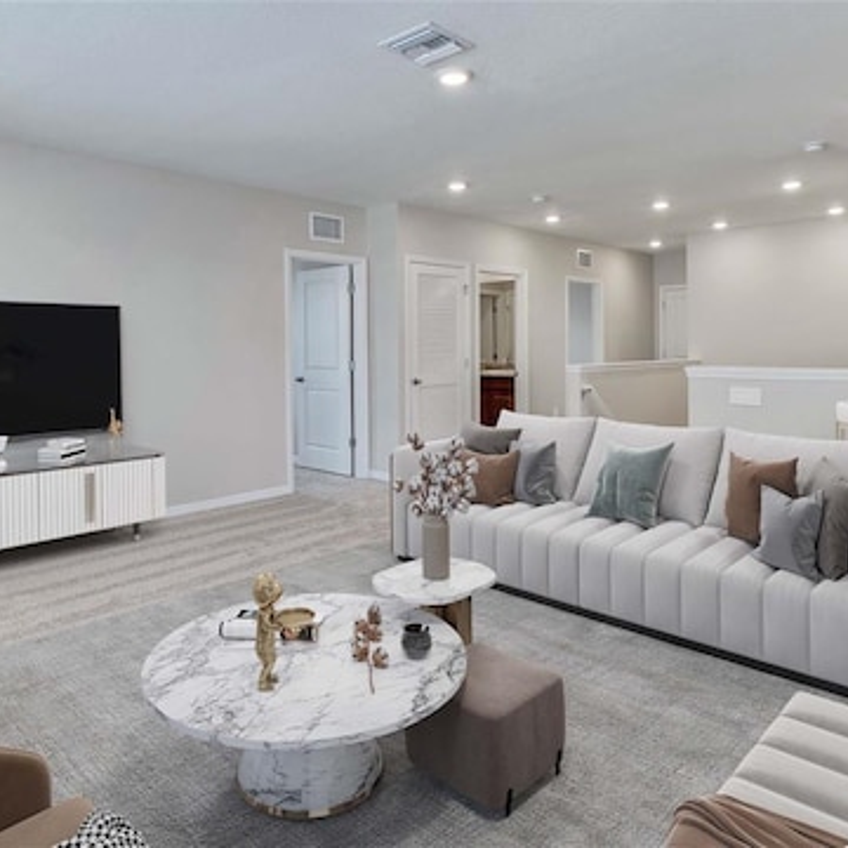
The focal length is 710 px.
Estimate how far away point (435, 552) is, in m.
2.578
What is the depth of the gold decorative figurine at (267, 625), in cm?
196.0
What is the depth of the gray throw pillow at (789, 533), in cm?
283.4
